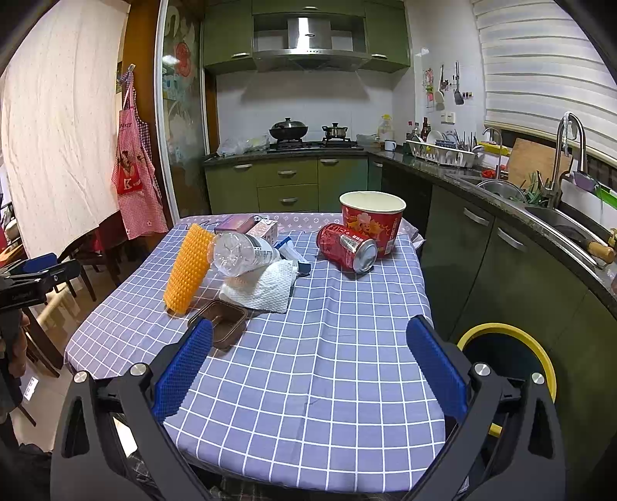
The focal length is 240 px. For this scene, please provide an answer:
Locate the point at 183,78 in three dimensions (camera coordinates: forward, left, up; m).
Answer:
(1.112, 0.825, 1.191)

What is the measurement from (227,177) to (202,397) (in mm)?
1708

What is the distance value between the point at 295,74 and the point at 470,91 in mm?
1510

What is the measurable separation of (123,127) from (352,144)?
176.9 centimetres

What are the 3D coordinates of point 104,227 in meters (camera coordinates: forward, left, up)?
(1.119, 1.295, 0.173)

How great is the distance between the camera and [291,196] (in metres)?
1.794

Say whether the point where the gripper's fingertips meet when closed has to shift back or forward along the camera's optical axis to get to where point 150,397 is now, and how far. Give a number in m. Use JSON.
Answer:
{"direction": "back", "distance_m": 0.074}

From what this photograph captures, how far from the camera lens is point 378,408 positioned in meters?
0.204

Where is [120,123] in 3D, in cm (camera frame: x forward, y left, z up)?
(84.5, 100.7, 71.2)

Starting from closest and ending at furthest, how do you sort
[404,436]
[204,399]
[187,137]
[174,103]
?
[404,436], [204,399], [174,103], [187,137]

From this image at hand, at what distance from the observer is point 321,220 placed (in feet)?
1.966

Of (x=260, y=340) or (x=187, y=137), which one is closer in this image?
(x=260, y=340)

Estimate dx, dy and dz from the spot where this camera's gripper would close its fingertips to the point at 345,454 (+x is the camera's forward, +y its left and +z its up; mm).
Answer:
(33, -37, -151)

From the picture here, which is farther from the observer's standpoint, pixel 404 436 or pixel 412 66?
pixel 412 66

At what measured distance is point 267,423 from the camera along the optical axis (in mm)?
195

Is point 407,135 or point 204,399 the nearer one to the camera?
point 204,399

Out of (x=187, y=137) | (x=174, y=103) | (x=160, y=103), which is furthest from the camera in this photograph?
(x=187, y=137)

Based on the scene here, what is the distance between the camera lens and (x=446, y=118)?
4.362ft

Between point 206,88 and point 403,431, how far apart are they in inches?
90.95

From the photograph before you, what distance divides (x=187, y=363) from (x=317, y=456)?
0.574ft

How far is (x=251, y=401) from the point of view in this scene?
0.218 metres

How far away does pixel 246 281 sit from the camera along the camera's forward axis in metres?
0.331

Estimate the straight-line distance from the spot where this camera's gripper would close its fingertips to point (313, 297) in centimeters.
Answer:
24.4

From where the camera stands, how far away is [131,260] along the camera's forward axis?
192.6cm

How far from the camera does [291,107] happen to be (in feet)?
6.203

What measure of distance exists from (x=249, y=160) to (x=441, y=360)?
1.795m

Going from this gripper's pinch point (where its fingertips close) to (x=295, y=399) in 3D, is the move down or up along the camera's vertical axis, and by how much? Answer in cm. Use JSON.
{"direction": "down", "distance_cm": 11.9}
